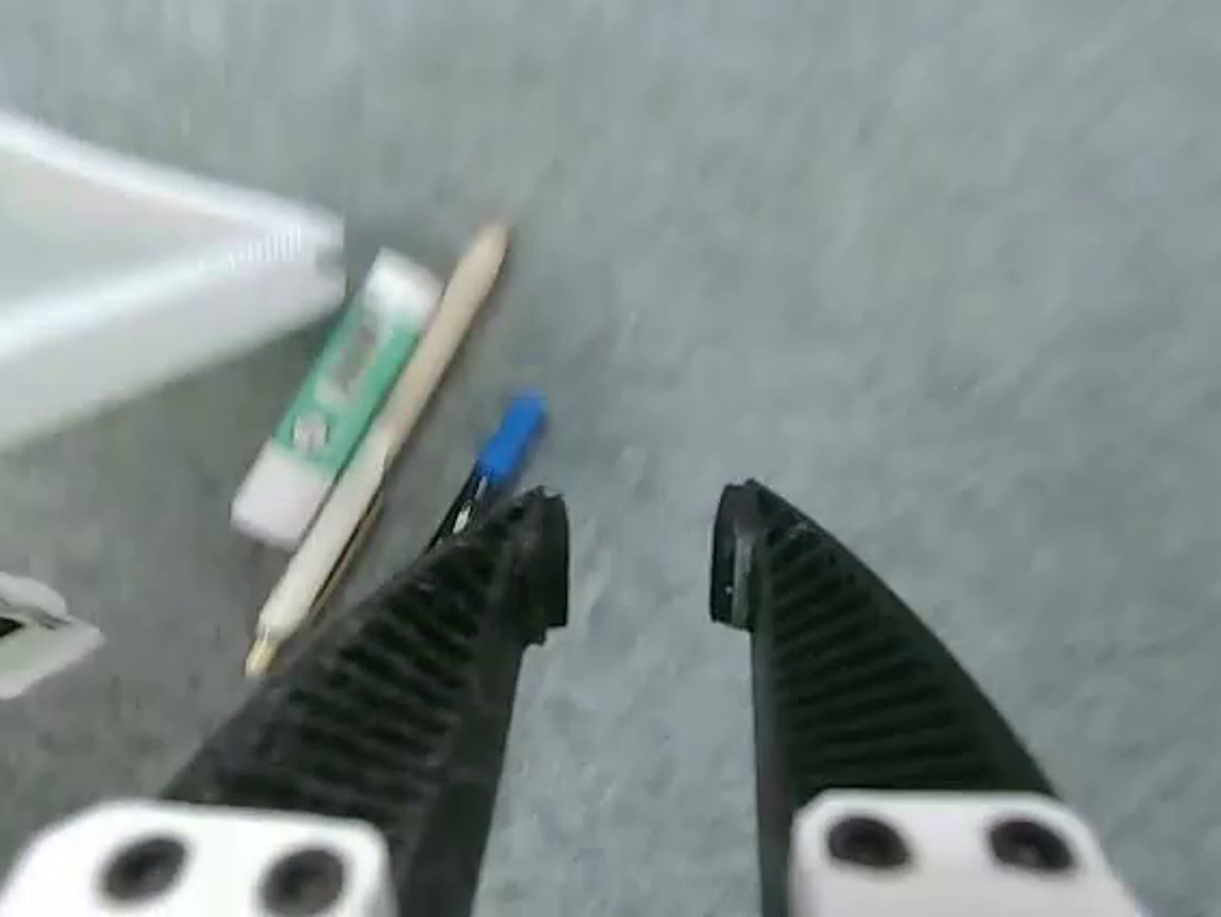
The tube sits 26 cm from the camera.
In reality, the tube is 2 cm wide.
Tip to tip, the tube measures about 8 cm.
